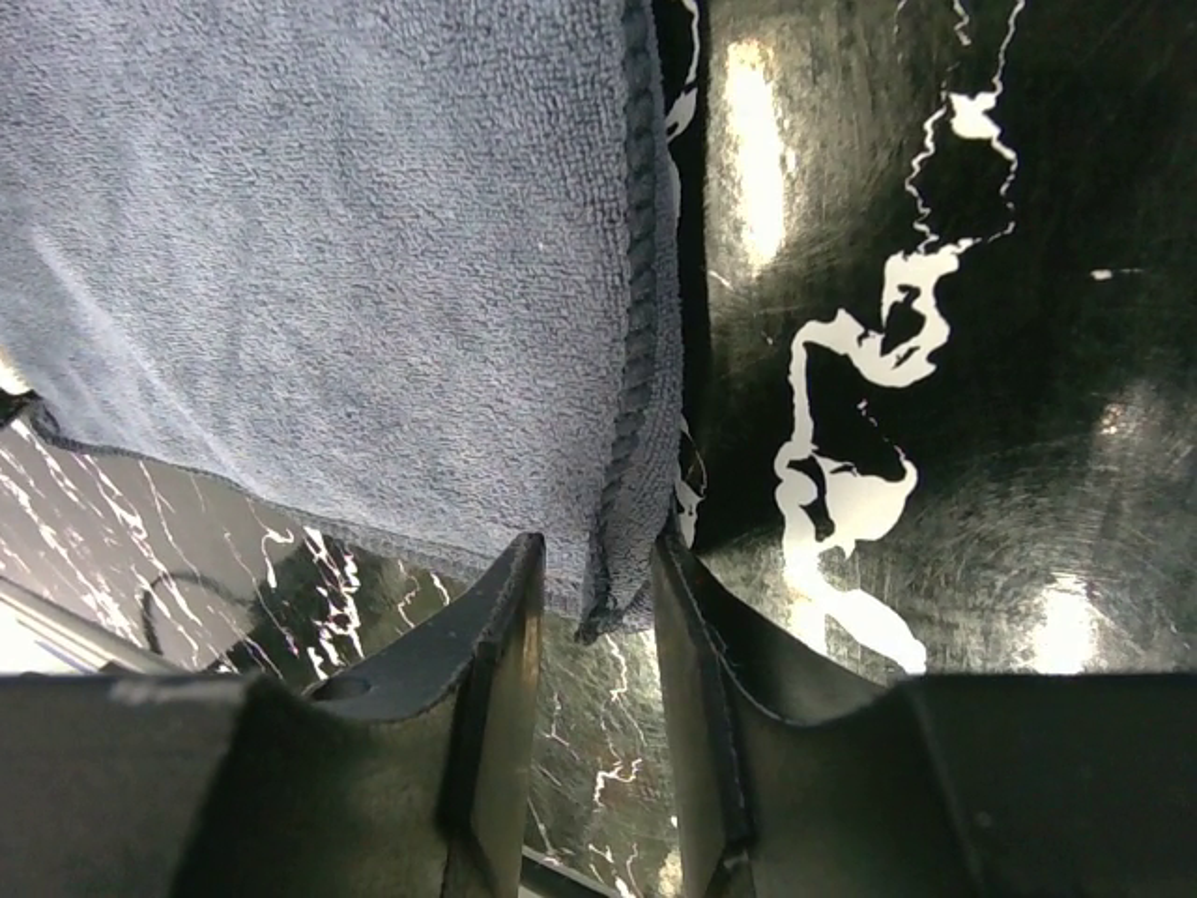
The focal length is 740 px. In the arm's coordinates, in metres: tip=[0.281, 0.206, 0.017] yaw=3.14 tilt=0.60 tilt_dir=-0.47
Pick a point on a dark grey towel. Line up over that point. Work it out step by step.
Dark grey towel: pixel (339, 253)
Where the gripper would land: (609, 539)
Gap right in the image ≈ -0.062 m
Gap up in the image ≈ 0.051 m
Image right, in the arm's axes = (cos(yaw), sin(yaw)) = (cos(3.14), sin(3.14)) = (-1.000, 0.002)
Image up, in the arm's axes = (-sin(yaw), cos(yaw)) = (-0.002, -1.000)
Move = gap right · image right + gap up · image up = -0.062 · (-1.000, 0.002) + 0.051 · (-0.002, -1.000) = (0.062, -0.051) m
Target = tip + move = (0.281, 0.206) + (0.062, -0.051) = (0.343, 0.155) m
Length of the move = √(0.062² + (-0.051)²) = 0.080 m
Lined up already (within 0.02 m)? 0.080 ≥ 0.02, so no
